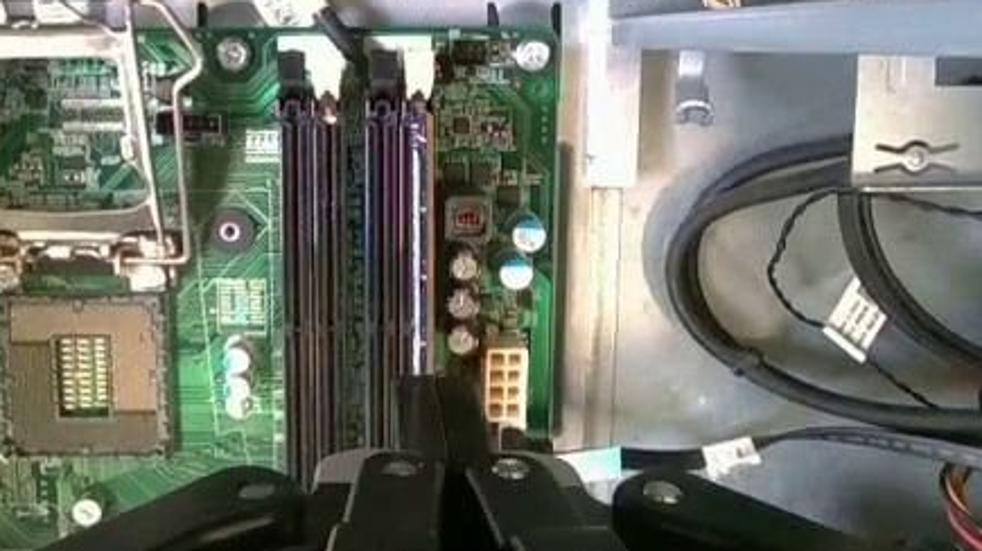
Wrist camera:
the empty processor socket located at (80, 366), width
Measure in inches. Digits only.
1.6

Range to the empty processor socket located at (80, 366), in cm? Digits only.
22.4

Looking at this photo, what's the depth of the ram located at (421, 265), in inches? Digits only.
8.4

